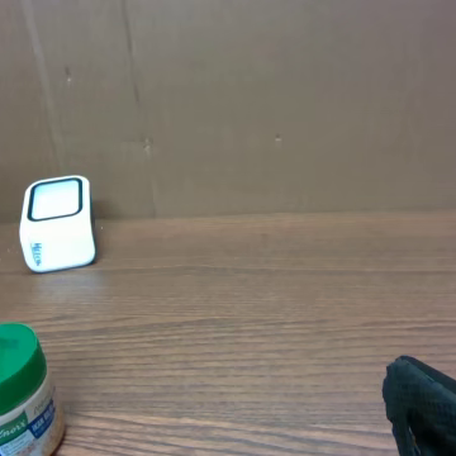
**A puck slides from the jar at <18, 428> horizontally toward the right border of the image. Will it go over the image's central vertical line?**
yes

**To bring the jar at <18, 428> and the gripper together by moving only the gripper, which way should it go in the camera view: right or left?**
left

